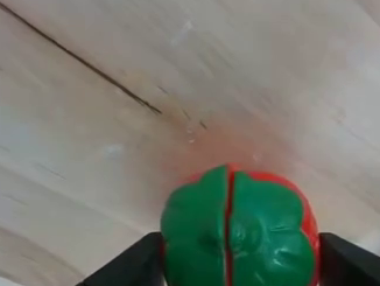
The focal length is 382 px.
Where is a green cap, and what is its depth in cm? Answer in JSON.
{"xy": [239, 246], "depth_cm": 9.0}
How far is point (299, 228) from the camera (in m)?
0.094
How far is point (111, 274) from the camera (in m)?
0.077
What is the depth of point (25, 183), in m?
0.109
